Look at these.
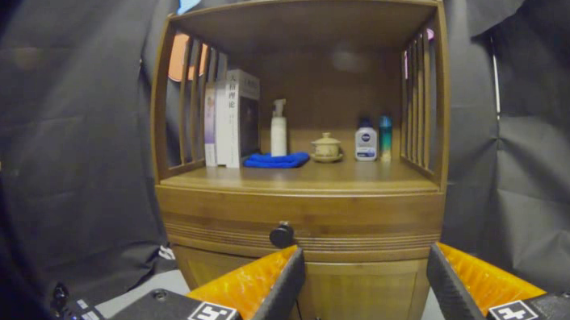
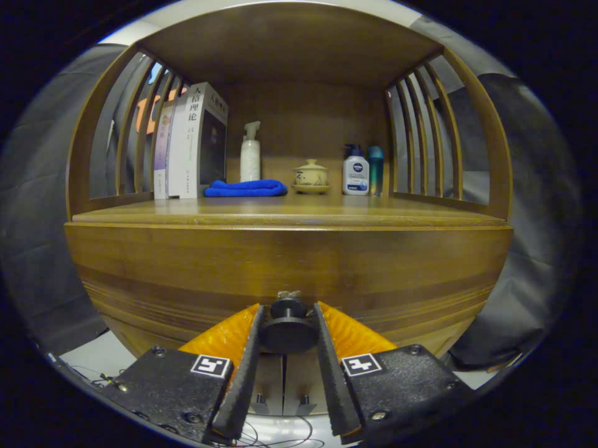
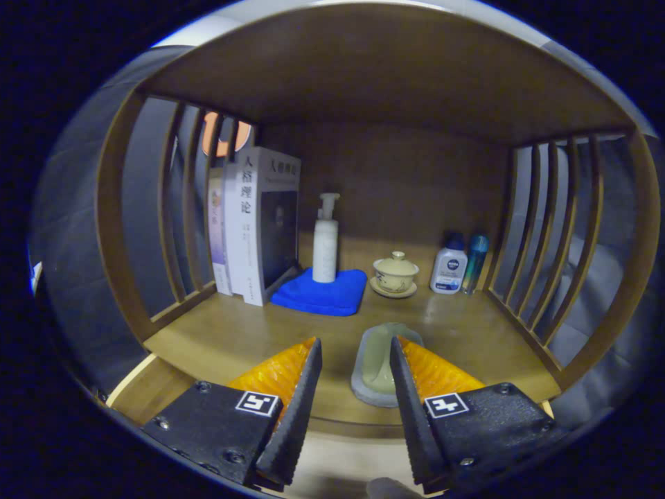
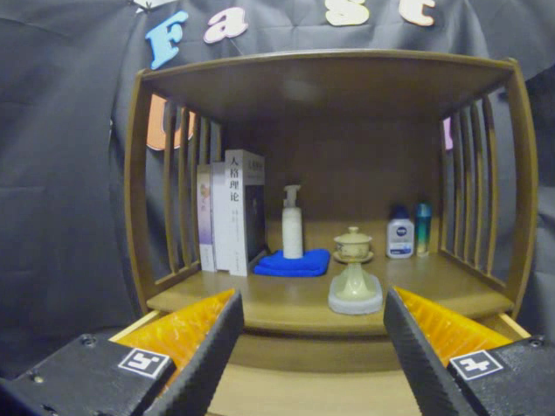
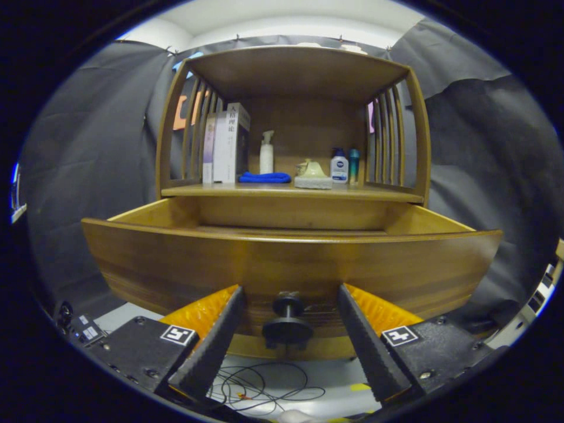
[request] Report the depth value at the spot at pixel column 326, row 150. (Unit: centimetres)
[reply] 64.8
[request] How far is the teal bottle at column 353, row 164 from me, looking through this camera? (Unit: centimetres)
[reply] 63.3
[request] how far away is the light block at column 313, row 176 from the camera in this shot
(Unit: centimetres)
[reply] 35.8
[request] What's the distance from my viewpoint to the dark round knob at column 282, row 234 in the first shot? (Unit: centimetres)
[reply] 41.3
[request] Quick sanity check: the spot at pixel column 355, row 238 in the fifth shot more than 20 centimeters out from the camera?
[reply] No
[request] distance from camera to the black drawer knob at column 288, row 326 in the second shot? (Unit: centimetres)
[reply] 10.5
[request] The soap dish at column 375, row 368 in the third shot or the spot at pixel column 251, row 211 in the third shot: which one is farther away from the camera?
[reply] spot at pixel column 251, row 211 in the third shot
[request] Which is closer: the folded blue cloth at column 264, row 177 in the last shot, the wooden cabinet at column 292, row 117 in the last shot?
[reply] folded blue cloth
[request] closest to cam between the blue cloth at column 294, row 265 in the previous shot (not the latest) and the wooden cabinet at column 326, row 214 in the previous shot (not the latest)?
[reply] blue cloth
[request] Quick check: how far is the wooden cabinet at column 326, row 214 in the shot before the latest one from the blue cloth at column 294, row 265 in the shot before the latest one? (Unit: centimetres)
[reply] 18.5
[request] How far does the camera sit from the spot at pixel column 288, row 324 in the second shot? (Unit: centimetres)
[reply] 10.5
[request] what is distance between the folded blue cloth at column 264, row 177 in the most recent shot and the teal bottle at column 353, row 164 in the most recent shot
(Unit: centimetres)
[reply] 32.8
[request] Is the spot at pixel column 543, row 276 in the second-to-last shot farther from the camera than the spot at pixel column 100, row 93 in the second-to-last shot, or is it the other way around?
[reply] spot at pixel column 100, row 93 in the second-to-last shot
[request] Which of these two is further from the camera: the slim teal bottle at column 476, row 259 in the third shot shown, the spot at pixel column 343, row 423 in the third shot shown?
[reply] slim teal bottle at column 476, row 259 in the third shot shown
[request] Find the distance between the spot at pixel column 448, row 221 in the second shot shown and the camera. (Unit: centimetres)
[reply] 14.3
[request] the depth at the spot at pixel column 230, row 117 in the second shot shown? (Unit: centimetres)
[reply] 44.0
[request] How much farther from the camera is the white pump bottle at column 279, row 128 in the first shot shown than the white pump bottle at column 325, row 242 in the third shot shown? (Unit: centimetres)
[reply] 33.1
